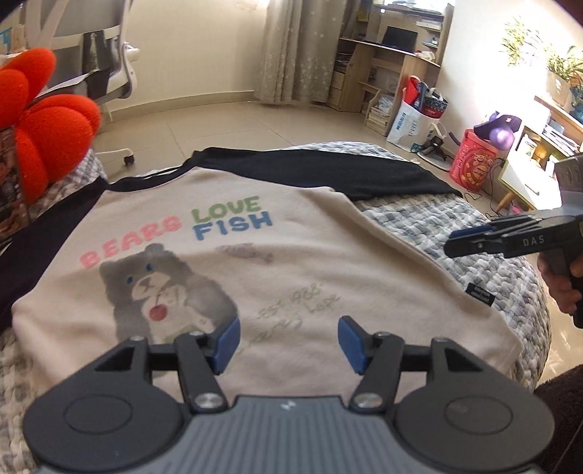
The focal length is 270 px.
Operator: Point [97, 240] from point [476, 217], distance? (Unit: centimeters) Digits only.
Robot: 53.6
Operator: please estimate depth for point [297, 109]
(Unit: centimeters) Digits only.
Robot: 202.1
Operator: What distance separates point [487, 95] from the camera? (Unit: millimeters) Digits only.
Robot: 1181
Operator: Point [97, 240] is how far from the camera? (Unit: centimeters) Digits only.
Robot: 23.1
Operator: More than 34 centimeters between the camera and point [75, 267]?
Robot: nope
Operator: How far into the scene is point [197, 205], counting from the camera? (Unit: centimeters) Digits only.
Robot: 29.0
